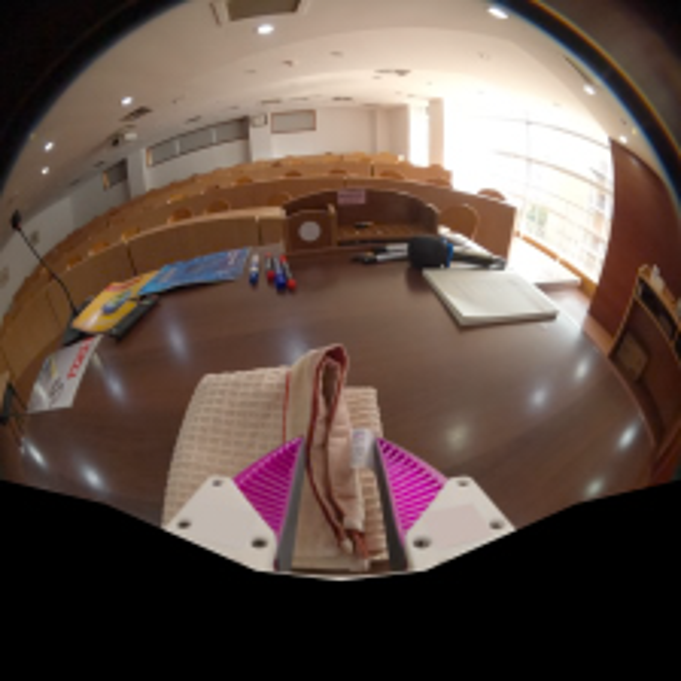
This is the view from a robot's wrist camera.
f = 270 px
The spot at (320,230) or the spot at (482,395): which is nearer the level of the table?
The spot at (482,395) is lower.
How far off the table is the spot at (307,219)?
It's 8.6cm up.
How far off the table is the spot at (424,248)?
Its height is 3.8cm.
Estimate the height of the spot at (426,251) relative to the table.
Its height is 3.3cm.
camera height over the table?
It's 23.9cm up.
